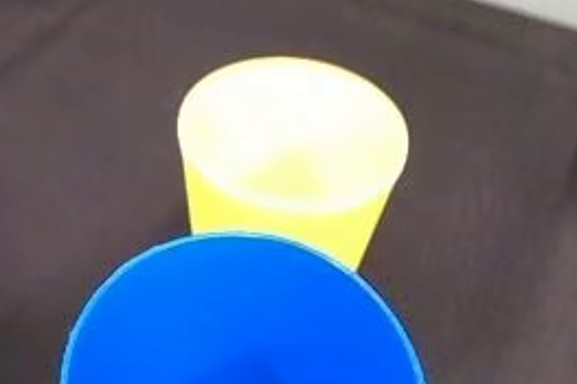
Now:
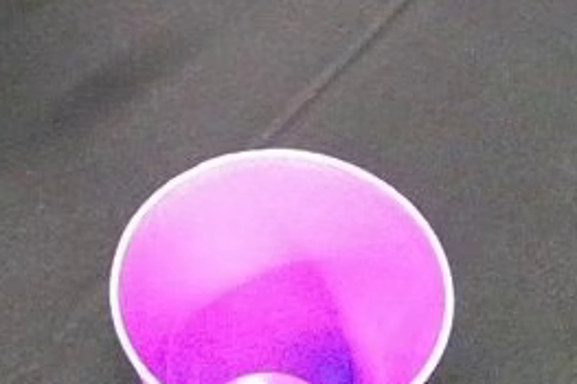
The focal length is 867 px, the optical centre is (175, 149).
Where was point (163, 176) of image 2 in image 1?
out of view
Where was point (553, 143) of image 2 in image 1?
[141, 129]
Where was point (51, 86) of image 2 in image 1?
out of view
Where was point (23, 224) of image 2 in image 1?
out of view
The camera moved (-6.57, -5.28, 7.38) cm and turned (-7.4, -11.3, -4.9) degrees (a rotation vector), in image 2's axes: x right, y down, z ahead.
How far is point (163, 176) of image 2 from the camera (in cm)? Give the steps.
Match in image 1: out of view, so can't triangulate
Depth by eye ~ 28.9 cm
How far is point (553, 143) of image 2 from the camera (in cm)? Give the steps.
Match in image 1: (141, 129)
Lens distortion: small
Corrected for the turn = (141, 129) rotated by (7.4, 11.3, 4.9) degrees = (321, 19)
Parallax in x = 321 - 553 = -232 px
Pixels from centre = 321 - 175 = 146 px
Depth = (focal length * move right - pixels from centre * move ahead) / parallax = (867 * (-6.57) - 146 * 7.38) / (-232) = (-5696.19 - 1077.48) / (-232) = -6773.67 / (-232) = 29.2 cm
